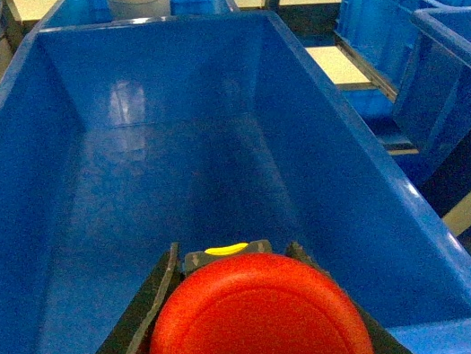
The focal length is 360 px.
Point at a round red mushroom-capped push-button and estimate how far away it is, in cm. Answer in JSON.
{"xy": [263, 328], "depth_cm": 6.1}
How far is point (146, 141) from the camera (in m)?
0.594
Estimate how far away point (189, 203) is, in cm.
49.6
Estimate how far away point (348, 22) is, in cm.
88.4
